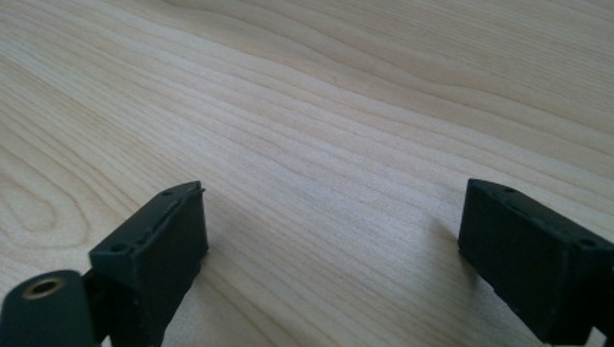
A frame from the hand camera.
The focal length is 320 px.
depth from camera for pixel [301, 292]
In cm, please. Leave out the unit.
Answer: 9.6
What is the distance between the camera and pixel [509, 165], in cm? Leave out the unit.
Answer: 11.7
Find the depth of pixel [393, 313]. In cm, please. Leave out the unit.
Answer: 9.3
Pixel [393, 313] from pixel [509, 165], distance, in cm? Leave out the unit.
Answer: 7.1
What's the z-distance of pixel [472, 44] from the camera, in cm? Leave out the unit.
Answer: 14.9
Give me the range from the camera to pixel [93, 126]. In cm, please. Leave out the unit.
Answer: 12.5
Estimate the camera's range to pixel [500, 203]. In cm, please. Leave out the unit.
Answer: 7.1
